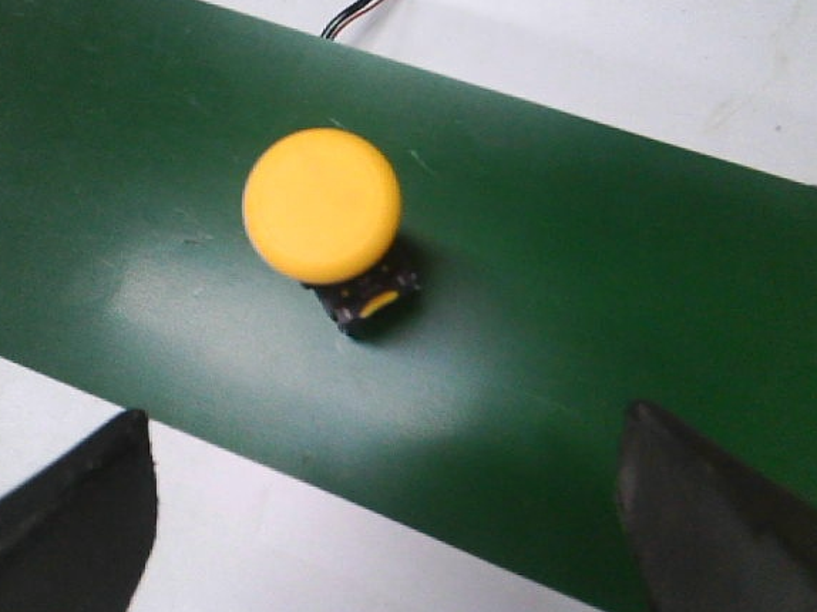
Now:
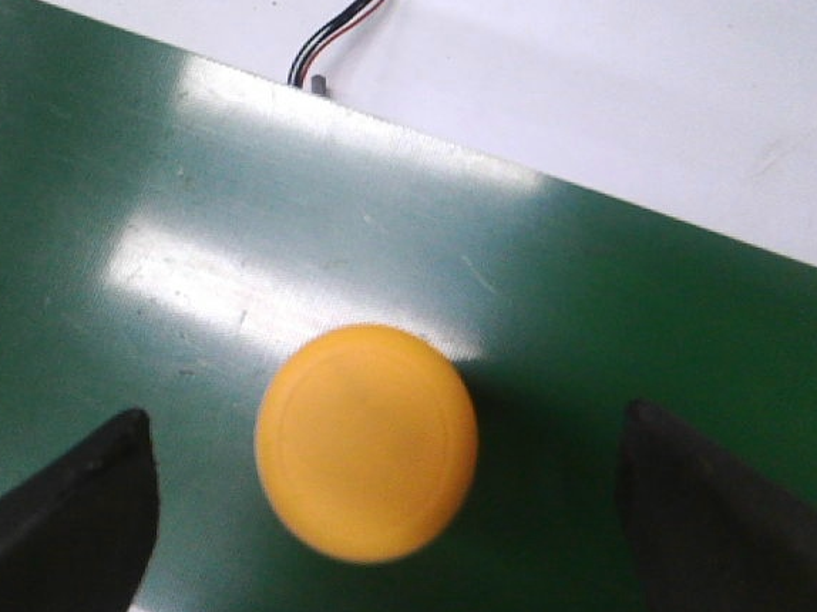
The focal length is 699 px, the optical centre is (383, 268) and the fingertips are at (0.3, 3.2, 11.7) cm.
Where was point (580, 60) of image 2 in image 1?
[558, 39]
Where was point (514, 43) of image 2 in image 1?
[503, 26]
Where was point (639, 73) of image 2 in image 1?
[609, 48]
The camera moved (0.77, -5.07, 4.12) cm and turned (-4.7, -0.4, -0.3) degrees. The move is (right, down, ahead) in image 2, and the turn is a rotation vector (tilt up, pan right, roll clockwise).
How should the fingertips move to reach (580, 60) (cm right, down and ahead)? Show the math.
Match in image 1: (558, 39)
Lens distortion: small
With the camera's turn undone = (558, 39) rotated by (4.7, 0.4, 0.3) degrees = (570, -26)
Disparity in y = -26 - 60 = -86 px
Pixels from centre = -26 - 268 = -294 px
Depth = (focal length · move down - pixels from centre · move ahead) / disparity = (699 · (-5.07) - (-294) · 4.12) / (-86) = (-3543.93 - (-1211.28)) / (-86) = -2332.65 / (-86) = 27.1 cm
Right of the camera ≈ 7.5 cm
Down from the camera ≈ -8.0 cm
Offset = (right, down, depth) - fingertips = (7.5, -8.0, 27.1) - (0.3, 3.2, 11.7) = (7.2, -11.2, 15.4) cm
Is that point where the fingertips would close? no
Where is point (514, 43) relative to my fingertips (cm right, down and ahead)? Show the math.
Match in image 1: (503, 26)
Lens distortion: small
With the camera's turn undone = (503, 26) rotated by (4.7, 0.4, 0.3) degrees = (514, -40)
Disparity in y = -40 - 43 = -83 px
Pixels from centre = -40 - 268 = -308 px
Depth = (focal length · move down - pixels from centre · move ahead) / disparity = (699 · (-5.07) - (-308) · 4.12) / (-83) = (-3543.93 - (-1268.96)) / (-83) = -2274.97 / (-83) = 27.4 cm
Right of the camera = (x - centre x) · depth / focal length = (514 - 383) · 27.4 / 699 = 5.1 cm
Down from the camera = (y - centre y) · depth / focal length = (43 - 268) · 27.4 / 699 = -8.8 cm
Offset = (right, down, depth) - fingertips = (5.1, -8.8, 27.4) - (0.3, 3.2, 11.7) = (4.8, -12.0, 15.7) cm
Is that point where the fingertips would close? no
